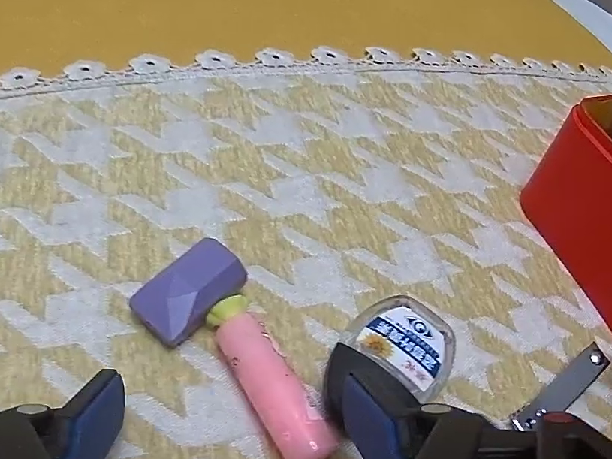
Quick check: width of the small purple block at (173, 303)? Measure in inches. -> approx. 0.8 in
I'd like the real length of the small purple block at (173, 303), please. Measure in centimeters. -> approx. 3.8 cm
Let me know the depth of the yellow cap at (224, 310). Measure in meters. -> approx. 0.182 m
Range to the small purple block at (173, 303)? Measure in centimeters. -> approx. 18.3 cm
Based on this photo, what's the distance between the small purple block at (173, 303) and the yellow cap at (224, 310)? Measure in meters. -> approx. 0.017 m
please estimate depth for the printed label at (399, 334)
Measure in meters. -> approx. 0.181 m
